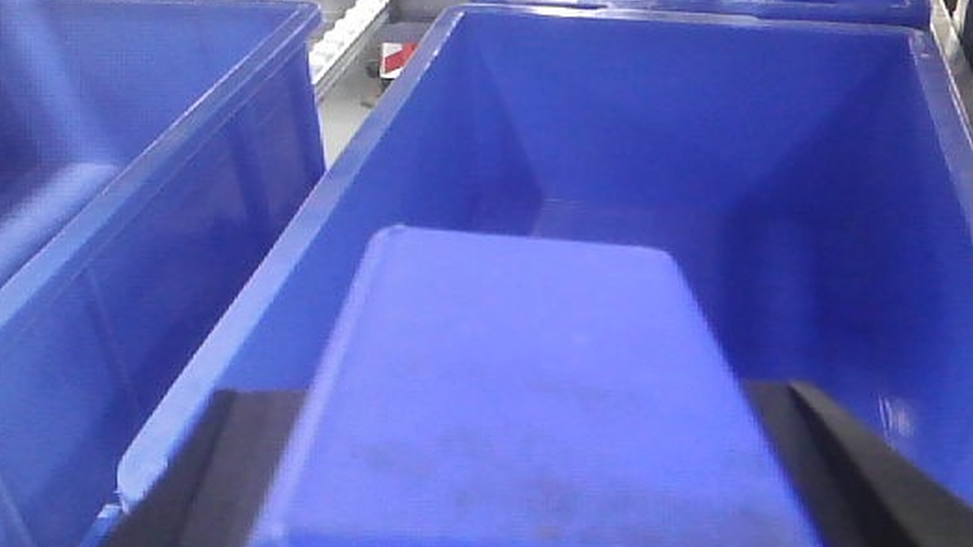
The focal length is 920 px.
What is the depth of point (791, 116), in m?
0.694
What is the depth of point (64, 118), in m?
0.848
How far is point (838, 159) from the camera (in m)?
0.696
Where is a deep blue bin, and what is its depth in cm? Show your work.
Position in the image: (531, 480)
Endpoints: (285, 451), (769, 451)
Apparent span = 769 − 285 = 484 px
Physical span ≈ 3.9 cm
Depth = focal length × physical span / apparent span = 920 × 3.9 / 484 = 7.4 cm
